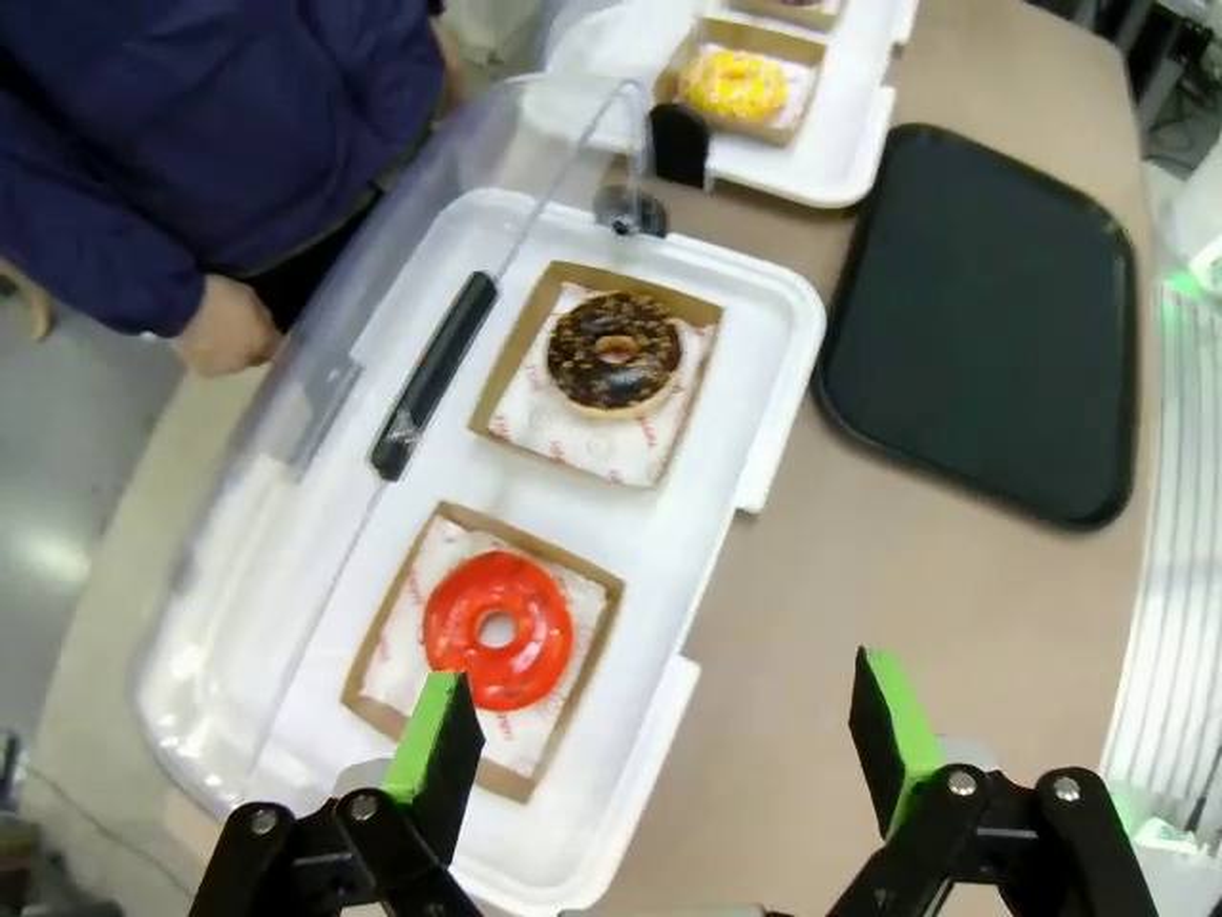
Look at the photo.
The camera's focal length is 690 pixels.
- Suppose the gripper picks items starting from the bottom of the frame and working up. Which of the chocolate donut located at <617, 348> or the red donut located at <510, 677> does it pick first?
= the red donut
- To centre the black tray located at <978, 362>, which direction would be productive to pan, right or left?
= right
